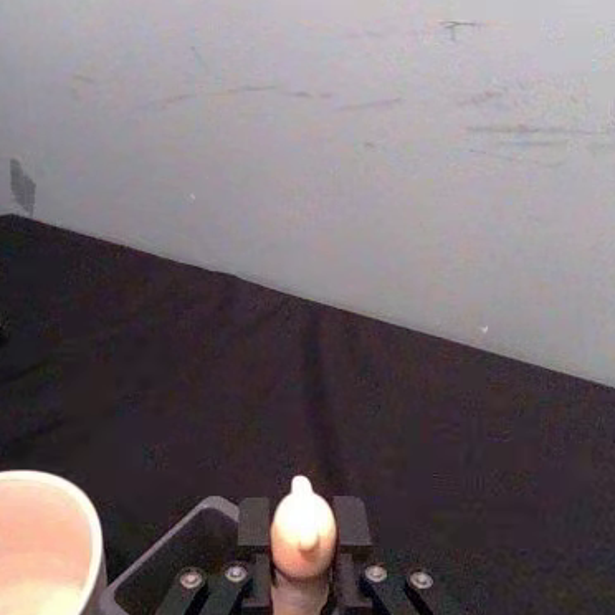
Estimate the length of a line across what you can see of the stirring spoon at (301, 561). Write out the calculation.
Real span ≈ 1.3 cm
Edges: (271, 561), (331, 561)
Span in pixels = 331 - 271 = 60 px
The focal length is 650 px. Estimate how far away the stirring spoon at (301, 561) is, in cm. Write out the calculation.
Depth = focal length * real span / span in pixels = 650 * 1.3 / 60 = 14.1 cm
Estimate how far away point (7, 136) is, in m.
0.791
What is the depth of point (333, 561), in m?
0.147
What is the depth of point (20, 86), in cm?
71.3
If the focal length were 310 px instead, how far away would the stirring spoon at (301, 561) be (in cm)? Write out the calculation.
Depth = focal length * real span / span in pixels = 310 * 1.3 / 60 = 6.7 cm
